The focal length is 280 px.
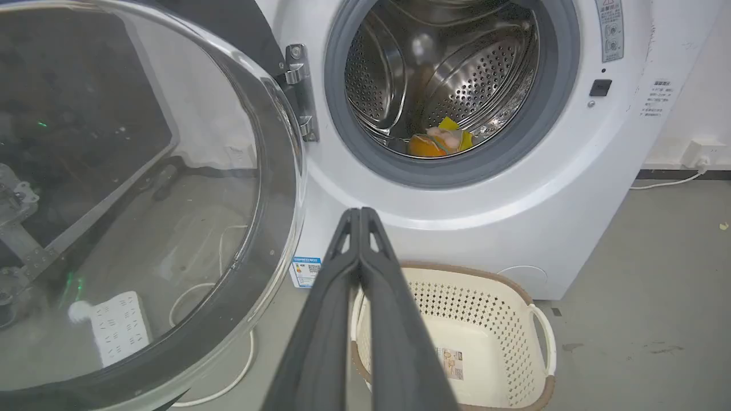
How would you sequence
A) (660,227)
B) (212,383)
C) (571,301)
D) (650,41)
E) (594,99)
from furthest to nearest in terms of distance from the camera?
1. (660,227)
2. (571,301)
3. (212,383)
4. (594,99)
5. (650,41)

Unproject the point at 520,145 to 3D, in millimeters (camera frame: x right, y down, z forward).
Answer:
(241, -83, 422)

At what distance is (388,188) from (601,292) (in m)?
0.60

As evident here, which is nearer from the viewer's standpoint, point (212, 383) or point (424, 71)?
point (212, 383)

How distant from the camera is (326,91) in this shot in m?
0.41

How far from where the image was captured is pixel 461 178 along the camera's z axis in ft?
1.54

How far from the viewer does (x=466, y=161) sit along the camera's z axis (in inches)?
18.82

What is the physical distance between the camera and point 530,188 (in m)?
0.46

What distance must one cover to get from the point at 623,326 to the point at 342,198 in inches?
26.29

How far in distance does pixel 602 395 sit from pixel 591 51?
0.58 m

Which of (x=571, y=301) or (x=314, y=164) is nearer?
(x=314, y=164)

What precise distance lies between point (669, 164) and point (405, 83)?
3.291 feet

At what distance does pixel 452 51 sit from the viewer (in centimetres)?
66.7

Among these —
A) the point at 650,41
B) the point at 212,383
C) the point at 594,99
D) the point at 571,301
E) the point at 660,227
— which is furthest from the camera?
the point at 660,227

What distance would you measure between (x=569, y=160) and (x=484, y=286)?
0.27 m

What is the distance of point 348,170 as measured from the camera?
48.6cm

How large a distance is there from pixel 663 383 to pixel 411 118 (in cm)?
79.3

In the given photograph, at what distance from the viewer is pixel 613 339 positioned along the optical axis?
55.7cm

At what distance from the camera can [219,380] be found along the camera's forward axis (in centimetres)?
54.7

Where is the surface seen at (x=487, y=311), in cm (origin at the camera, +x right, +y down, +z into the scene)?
(25.4, 23.0, 56.5)

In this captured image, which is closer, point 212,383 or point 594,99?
point 594,99

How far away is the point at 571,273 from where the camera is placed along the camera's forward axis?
54.7 cm

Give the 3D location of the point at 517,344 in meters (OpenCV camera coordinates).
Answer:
(0.280, 0.263, 0.494)
